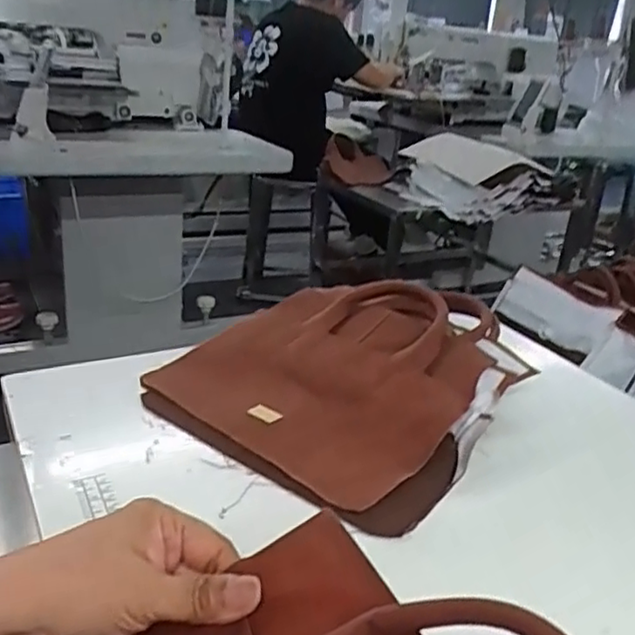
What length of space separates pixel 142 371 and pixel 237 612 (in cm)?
34.4

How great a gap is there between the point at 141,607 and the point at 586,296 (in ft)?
3.479

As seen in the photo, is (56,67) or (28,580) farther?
(56,67)

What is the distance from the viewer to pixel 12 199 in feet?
7.777

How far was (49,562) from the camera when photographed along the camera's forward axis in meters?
0.298

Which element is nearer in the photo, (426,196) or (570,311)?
(570,311)

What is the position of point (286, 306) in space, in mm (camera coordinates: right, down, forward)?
(-32, -11, 679)

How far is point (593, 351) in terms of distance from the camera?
1068 mm

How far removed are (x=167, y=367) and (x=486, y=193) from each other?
166.4 centimetres

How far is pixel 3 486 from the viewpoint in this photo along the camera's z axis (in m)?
0.867

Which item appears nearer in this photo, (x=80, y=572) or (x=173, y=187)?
(x=80, y=572)

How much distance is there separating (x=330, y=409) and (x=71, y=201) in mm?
1347

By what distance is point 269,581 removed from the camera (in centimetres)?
31.6

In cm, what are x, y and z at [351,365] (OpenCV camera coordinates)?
(3.1, 4.2, 59.4)

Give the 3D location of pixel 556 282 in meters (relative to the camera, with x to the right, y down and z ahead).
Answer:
(0.442, -0.065, 1.229)

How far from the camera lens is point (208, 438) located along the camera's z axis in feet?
1.705

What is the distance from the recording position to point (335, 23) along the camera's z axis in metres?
2.547

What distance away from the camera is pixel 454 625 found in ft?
0.910

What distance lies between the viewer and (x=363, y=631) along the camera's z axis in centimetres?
27.9

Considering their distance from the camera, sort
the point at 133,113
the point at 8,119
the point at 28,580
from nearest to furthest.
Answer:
1. the point at 28,580
2. the point at 8,119
3. the point at 133,113

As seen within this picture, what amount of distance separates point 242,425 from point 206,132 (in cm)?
176.3

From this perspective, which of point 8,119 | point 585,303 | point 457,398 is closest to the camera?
point 457,398

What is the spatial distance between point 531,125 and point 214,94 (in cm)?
138.0
